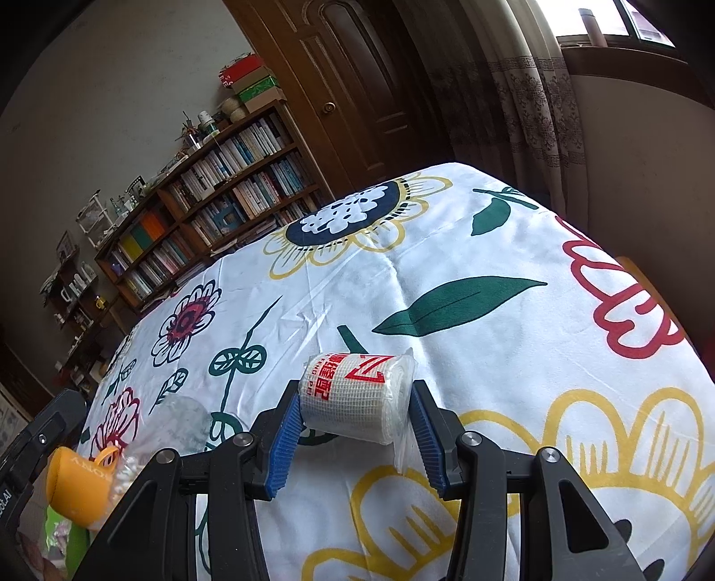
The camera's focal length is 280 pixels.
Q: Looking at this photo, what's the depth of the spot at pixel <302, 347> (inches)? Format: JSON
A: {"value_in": 7.6}
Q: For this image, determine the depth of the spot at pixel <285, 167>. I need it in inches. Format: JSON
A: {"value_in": 49.8}
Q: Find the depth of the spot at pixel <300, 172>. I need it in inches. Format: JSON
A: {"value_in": 50.7}
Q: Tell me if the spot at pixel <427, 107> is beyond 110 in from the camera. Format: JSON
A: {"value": false}
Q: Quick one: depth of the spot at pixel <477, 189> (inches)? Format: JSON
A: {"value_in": 10.0}
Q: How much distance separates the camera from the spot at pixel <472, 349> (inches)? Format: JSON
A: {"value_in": 5.4}
